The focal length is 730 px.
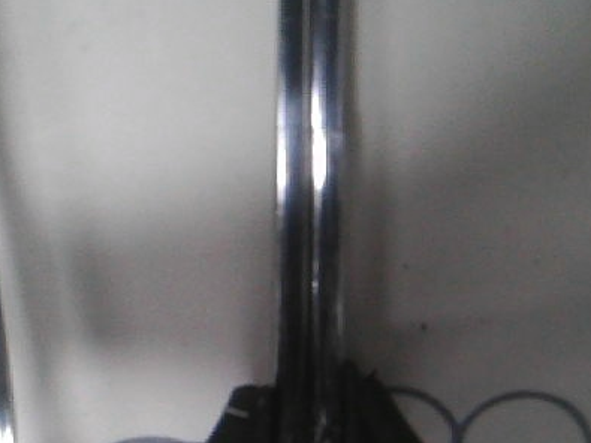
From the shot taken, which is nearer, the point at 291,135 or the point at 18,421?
the point at 291,135

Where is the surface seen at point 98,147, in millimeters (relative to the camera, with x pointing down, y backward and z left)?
(-11, -114, 30)

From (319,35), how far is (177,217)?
3.6cm

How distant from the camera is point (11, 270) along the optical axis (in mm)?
122

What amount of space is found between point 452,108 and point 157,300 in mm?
56

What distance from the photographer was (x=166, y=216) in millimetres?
117

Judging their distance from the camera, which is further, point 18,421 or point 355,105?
point 18,421

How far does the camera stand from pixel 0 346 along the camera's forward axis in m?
0.124

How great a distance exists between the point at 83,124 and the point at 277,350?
0.154 ft

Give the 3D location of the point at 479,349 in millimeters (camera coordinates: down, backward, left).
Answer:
(21, -120, -30)

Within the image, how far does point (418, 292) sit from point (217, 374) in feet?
0.122

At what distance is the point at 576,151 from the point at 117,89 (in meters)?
0.068

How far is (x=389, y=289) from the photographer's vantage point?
11.8 centimetres

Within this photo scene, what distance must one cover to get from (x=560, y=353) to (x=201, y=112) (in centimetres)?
6.9

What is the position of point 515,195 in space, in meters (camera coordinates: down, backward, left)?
(-0.004, -0.111, -0.033)

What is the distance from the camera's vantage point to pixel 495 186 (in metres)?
0.111

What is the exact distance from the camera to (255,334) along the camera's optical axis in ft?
0.401

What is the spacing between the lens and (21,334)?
0.413ft

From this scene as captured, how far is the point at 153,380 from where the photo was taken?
127mm

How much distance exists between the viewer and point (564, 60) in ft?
0.343
